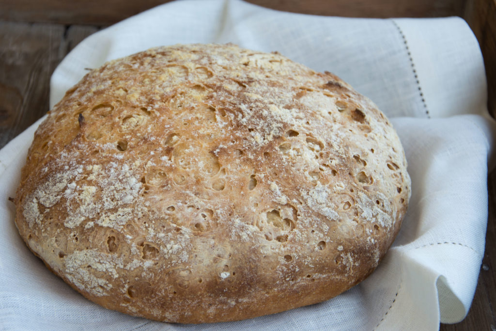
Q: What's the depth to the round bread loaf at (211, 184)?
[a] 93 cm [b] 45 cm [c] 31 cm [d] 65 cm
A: b
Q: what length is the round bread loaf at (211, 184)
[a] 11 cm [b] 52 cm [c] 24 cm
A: c
